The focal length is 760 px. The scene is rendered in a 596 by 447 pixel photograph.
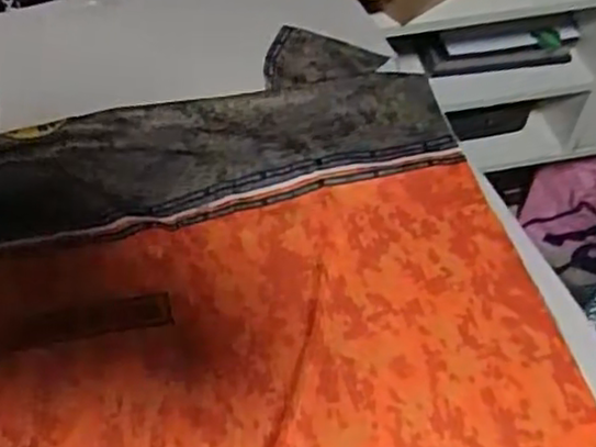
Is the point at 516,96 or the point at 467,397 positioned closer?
the point at 467,397

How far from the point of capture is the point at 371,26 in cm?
97.7

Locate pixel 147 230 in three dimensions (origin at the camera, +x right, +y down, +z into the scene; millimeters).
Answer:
(-129, 6, 645)

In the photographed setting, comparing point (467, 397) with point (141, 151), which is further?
point (141, 151)

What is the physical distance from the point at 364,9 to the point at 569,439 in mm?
587

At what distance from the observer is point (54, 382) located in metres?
0.567

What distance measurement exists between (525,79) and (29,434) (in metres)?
0.914

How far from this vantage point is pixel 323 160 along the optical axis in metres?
0.681

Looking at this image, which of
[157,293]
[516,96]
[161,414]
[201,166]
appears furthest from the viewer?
[516,96]

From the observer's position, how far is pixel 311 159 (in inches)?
26.80

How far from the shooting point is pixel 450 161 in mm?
692

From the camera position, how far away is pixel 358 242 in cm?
65.1

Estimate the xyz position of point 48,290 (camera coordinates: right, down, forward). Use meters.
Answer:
(-0.206, 0.055, 0.617)

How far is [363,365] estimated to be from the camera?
57.7cm

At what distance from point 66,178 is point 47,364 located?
0.178 m

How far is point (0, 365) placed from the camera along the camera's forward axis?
0.576 meters

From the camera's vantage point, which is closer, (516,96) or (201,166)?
(201,166)

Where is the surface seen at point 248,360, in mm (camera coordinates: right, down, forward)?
(-38, 105, 579)

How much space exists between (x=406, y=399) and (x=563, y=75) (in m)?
0.761

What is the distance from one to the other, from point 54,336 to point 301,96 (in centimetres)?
32.0

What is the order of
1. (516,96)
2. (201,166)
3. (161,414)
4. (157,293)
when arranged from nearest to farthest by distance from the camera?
(161,414), (157,293), (201,166), (516,96)

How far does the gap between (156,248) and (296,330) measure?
0.463ft

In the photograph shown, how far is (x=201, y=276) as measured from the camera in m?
0.623
